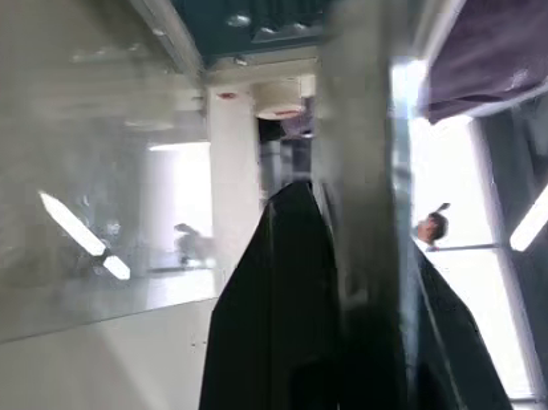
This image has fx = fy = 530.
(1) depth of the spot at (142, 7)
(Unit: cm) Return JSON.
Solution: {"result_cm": 28.2}
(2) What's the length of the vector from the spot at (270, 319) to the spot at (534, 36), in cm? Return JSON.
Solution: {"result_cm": 96.6}
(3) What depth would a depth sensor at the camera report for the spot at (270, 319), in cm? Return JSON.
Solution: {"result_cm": 6.5}
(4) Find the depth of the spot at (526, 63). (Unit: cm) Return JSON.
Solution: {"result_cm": 89.0}
